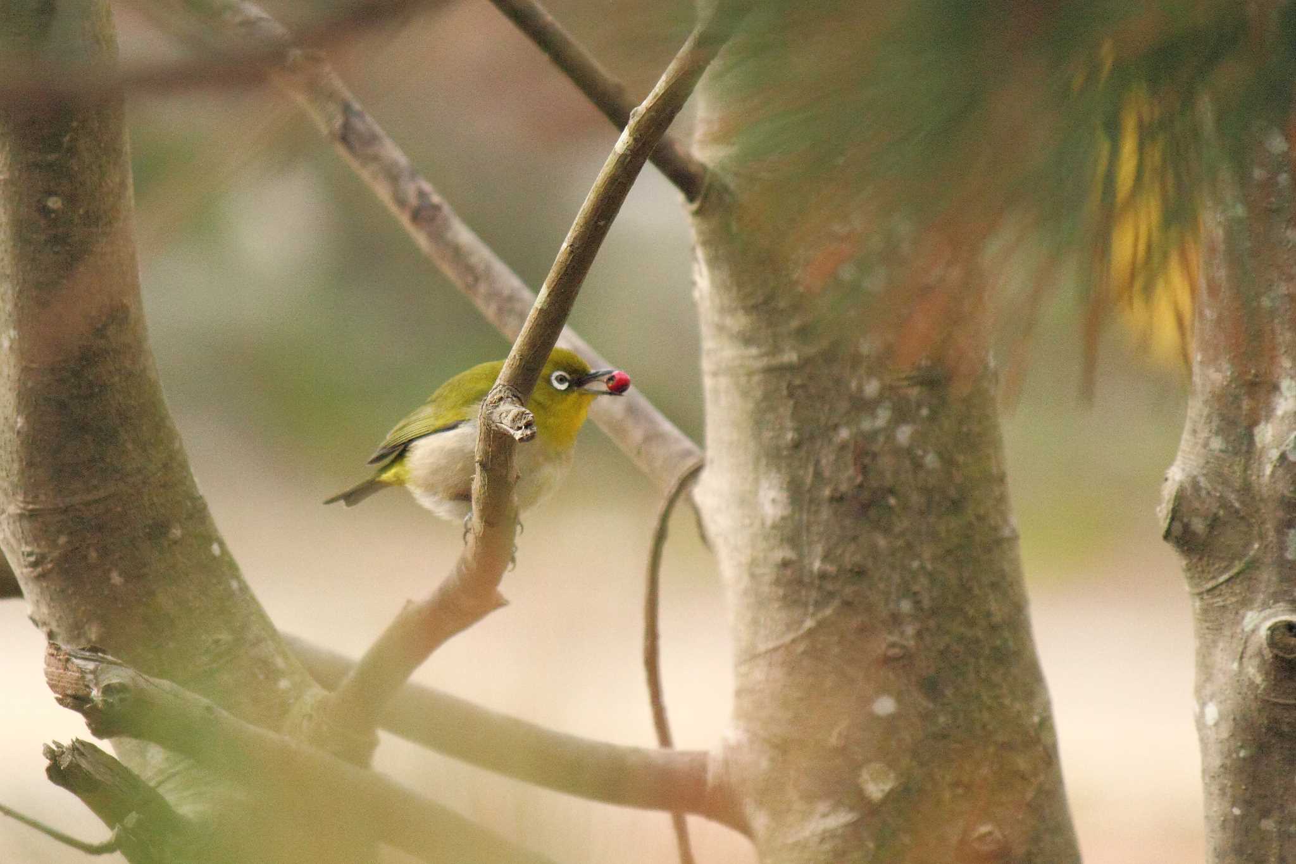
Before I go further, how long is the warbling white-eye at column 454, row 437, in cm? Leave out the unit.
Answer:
10.8
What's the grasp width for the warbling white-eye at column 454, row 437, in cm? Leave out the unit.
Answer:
4.9
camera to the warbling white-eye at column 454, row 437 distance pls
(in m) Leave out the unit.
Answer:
0.572
